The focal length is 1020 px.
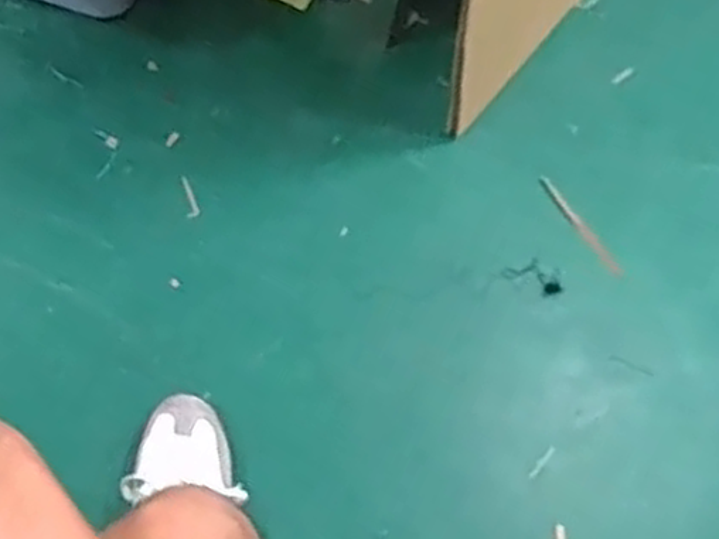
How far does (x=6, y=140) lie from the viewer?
1.22 meters

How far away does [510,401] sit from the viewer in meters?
1.14

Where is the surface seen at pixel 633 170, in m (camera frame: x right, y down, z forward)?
(0.341, -0.128, 1.356)

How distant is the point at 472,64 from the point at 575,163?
0.20 meters

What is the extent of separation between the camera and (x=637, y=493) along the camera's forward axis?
1106 millimetres

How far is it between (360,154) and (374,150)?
1.9 centimetres

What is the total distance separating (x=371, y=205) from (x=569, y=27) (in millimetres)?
436

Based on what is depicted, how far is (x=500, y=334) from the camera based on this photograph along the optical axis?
118.1cm

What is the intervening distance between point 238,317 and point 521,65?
1.784ft

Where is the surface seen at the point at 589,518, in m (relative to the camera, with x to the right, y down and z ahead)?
(0.223, 0.245, 1.087)

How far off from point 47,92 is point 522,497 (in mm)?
741

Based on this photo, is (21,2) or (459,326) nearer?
(459,326)

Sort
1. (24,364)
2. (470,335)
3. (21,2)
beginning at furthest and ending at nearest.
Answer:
(21,2)
(470,335)
(24,364)

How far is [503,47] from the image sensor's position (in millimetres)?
1320

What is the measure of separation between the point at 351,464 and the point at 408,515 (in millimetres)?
74

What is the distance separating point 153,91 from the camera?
51.06 inches

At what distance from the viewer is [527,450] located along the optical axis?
1.11 meters

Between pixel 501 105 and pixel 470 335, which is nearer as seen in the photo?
pixel 470 335

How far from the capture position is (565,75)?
1417mm

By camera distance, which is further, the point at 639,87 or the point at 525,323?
the point at 639,87

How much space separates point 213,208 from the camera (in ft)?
3.98

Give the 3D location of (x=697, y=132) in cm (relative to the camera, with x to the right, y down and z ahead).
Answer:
(43.4, -18.2, 140.7)

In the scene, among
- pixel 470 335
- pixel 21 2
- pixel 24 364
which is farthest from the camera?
pixel 21 2
